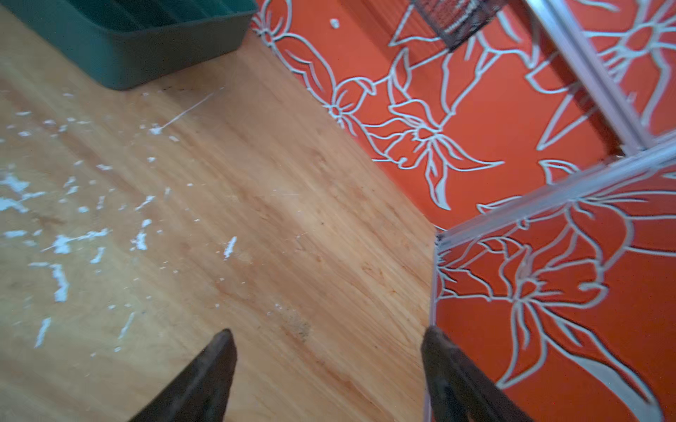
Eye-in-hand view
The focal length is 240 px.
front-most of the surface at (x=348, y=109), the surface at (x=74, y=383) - the surface at (x=74, y=383)
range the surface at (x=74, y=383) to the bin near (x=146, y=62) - 323 mm
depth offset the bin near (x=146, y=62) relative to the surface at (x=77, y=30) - 60 mm
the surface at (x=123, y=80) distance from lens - 292 mm
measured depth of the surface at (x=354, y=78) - 557 mm
